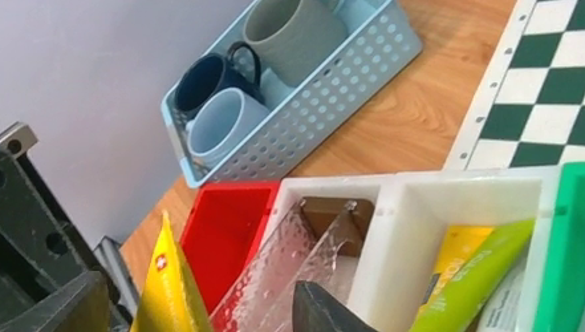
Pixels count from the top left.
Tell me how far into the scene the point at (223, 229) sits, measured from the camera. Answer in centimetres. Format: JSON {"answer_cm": 62.4}
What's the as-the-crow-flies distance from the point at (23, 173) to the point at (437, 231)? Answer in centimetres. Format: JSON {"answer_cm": 36.0}
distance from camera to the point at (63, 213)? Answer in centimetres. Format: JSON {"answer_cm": 21.6}
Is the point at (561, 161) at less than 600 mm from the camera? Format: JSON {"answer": true}
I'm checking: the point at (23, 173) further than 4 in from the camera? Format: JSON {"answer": true}
